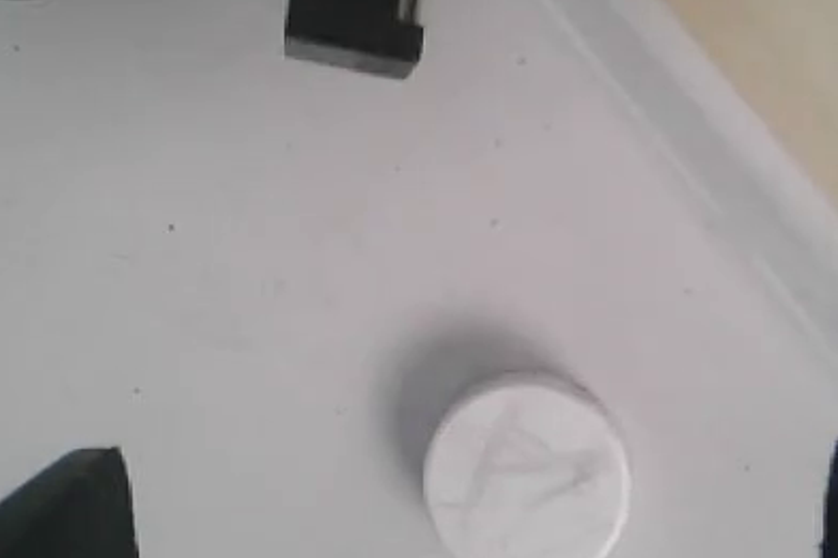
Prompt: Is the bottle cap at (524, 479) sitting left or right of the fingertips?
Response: right

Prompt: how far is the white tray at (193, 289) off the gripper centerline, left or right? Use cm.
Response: 5.7 cm left

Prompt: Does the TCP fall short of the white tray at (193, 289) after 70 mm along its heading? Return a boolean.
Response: true

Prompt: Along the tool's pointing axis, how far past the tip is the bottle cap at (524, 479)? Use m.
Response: 0.072 m

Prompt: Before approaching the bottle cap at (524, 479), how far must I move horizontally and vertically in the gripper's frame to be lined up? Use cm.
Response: 1.0 cm right, then 4.3 cm down

